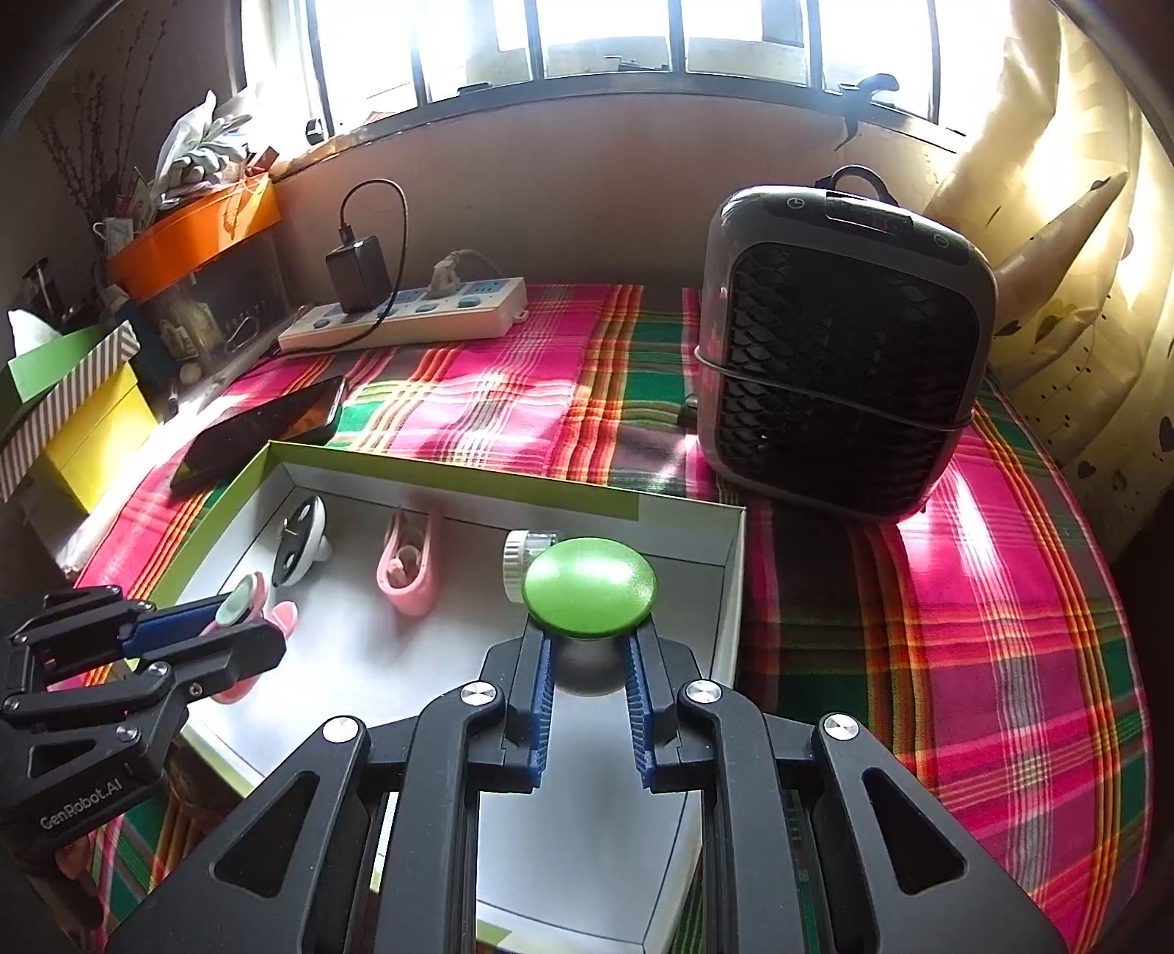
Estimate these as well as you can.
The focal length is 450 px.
Would you mind estimating how wide the green lid near 588,588 is? I need it in millimeters. No need to be exact.
32 mm

Give me the depth of the green lid near 588,588. I need it in millimeters. No need to be exact.
107 mm

